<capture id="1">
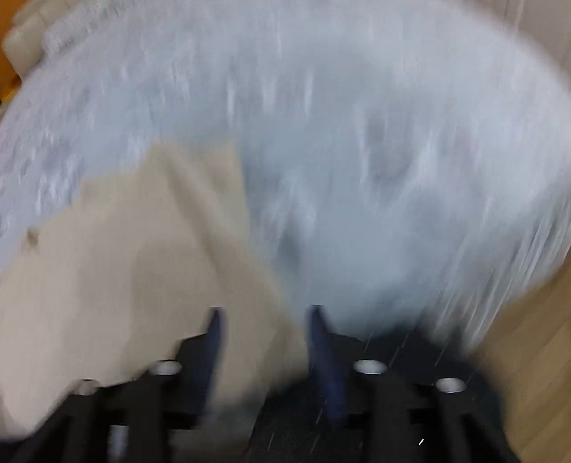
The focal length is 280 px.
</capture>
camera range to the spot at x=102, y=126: 370 mm
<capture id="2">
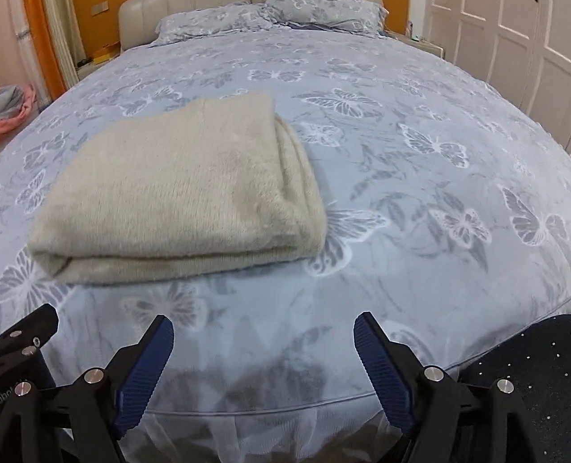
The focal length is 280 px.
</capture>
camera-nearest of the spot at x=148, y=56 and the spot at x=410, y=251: the spot at x=410, y=251
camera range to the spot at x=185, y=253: 177 mm
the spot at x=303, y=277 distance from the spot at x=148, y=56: 1325 mm
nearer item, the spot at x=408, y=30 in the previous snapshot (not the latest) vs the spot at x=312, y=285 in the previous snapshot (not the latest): the spot at x=312, y=285 in the previous snapshot (not the latest)
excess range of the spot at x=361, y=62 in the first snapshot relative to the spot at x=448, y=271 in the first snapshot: 124 mm
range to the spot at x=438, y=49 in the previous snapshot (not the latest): 331 mm
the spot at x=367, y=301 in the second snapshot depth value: 193 mm
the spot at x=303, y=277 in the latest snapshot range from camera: 206 mm
